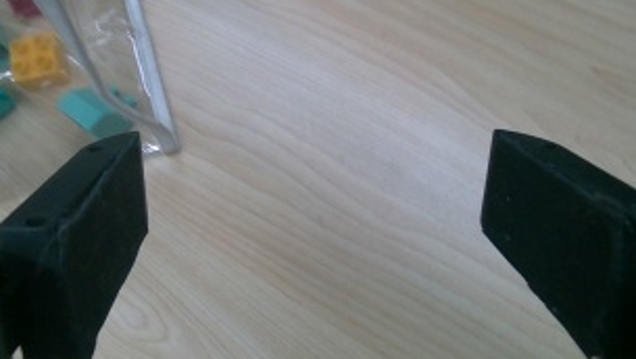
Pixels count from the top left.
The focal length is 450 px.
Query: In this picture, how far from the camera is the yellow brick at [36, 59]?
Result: 31.1cm.
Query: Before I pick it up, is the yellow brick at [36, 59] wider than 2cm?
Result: Yep.
